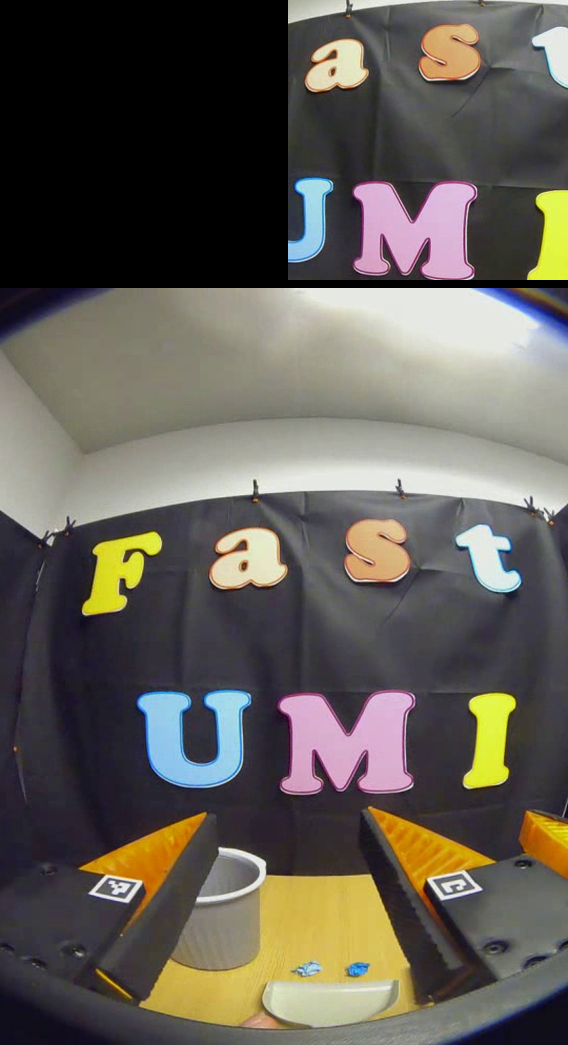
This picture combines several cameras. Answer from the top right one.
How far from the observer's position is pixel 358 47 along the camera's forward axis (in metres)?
1.09

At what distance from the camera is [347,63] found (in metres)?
1.08

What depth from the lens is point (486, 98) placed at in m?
0.95

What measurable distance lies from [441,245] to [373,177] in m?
0.32

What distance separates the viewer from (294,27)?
3.974 ft

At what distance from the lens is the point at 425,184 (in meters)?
0.89

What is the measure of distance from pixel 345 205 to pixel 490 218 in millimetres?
462

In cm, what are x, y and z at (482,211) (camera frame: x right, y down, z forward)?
(16.4, 23.5, 85.0)

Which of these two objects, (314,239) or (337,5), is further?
(337,5)

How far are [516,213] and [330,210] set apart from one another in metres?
0.60

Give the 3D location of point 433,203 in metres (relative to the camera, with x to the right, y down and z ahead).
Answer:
(0.017, 0.214, 0.873)

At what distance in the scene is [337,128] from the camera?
101.2 centimetres

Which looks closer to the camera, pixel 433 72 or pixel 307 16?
pixel 433 72

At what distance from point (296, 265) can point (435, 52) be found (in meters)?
0.99

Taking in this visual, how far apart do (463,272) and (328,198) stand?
517 millimetres

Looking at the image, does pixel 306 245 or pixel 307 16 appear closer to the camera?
pixel 306 245

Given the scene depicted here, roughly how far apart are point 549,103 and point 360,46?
2.348 feet

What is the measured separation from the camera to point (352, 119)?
1.01 meters

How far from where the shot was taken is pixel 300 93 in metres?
1.08

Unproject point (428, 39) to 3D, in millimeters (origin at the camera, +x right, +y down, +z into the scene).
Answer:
(10, -434, 1075)

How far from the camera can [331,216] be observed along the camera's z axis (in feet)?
3.00
